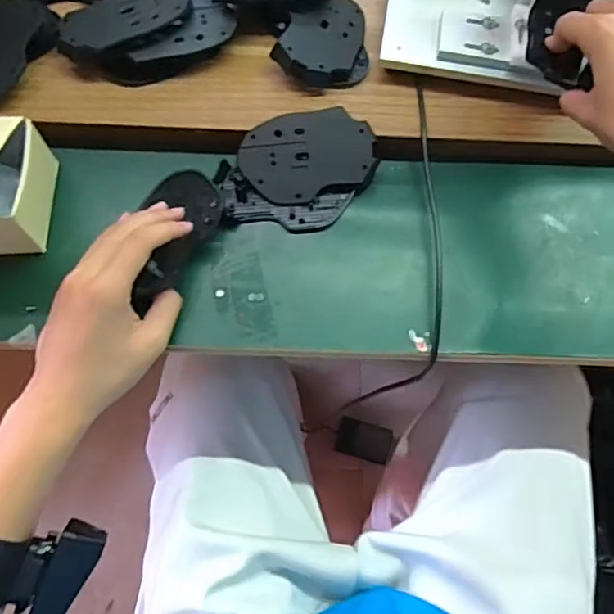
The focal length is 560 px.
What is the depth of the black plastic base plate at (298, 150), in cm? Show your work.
Endpoints: (236, 166), (374, 147)
Actual span ≈ 11.7 cm
Span in the image = √((374 - 236)² + (166 - 147)²) = 139 px
Depth = focal length · actual span / span in the image = 560 · 11.7 / 139 = 47.1 cm
